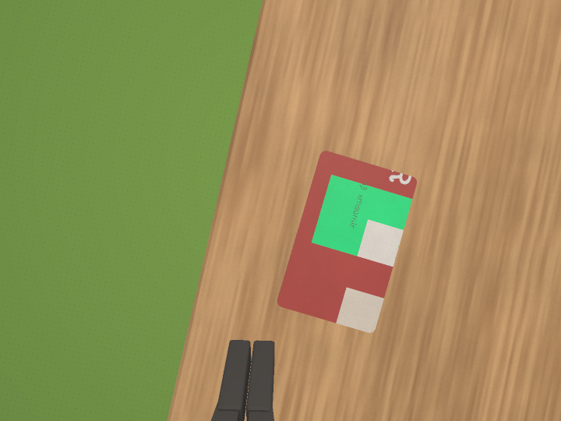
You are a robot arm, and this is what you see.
The TCP reaches point (389, 63) after a tool-frame translation of 6.5cm right, 7.6cm up and 12.6cm forward.
The camera sees the card at a depth of 18.3cm.
Weighing point (534, 230) against point (461, 221), the one closer to the hand is point (461, 221).
The lateral shift required before the jaws line up with the card is 4.3cm right.
